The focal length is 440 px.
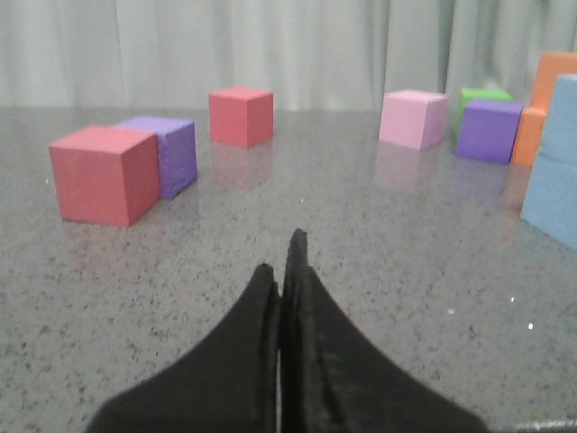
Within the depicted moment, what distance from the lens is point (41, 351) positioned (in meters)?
0.228

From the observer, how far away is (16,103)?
0.743 meters

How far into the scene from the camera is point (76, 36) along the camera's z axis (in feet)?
2.335

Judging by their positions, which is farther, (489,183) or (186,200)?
(489,183)

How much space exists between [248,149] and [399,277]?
0.311m

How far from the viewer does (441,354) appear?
233mm

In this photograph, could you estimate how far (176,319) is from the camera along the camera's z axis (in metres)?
0.253

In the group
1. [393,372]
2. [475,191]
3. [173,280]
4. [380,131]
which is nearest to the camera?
[393,372]

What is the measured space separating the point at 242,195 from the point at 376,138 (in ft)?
0.882

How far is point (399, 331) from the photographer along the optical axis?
9.76 inches

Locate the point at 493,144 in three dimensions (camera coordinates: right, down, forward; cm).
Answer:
(24.0, -6.1, 52.2)

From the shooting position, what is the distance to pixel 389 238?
347mm

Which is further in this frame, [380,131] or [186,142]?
[380,131]

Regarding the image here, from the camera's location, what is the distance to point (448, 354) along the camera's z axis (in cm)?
23.3

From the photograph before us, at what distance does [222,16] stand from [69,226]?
48.3cm

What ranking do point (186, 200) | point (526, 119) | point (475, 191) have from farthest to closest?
point (526, 119), point (475, 191), point (186, 200)

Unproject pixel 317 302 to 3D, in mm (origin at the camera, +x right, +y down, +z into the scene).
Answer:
(6, 22, 92)

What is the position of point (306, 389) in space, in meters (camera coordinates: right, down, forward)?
(0.003, 0.030, 0.070)

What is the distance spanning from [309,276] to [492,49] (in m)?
0.797

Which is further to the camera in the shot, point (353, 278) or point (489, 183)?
point (489, 183)

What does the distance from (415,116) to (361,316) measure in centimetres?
36.7

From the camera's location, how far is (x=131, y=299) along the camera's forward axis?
269mm
